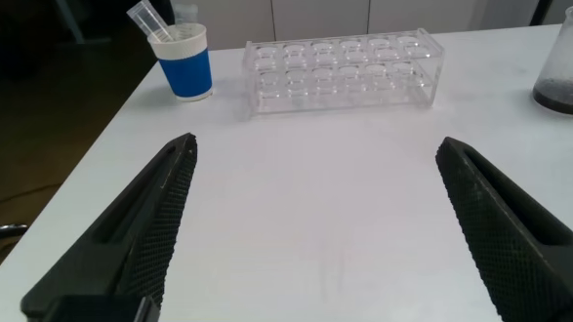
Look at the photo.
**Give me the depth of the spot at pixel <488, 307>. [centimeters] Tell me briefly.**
The range from the camera to the spot at pixel <488, 307> is 21.4 centimeters.

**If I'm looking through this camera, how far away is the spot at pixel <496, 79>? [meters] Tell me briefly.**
Seen from the camera, the spot at pixel <496, 79> lies at a depth of 0.443 meters.

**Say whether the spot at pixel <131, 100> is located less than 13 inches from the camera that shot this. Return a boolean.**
false

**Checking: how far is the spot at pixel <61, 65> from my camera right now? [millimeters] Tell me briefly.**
The spot at pixel <61, 65> appears at a camera distance of 2611 millimeters.

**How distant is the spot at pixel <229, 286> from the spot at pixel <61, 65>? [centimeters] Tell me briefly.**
Between the spot at pixel <61, 65> and the spot at pixel <229, 286>, the distance is 312.8 centimeters.

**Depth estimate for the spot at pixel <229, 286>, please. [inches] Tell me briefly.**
From the viewpoint of this photo, the spot at pixel <229, 286> is 9.5 inches away.

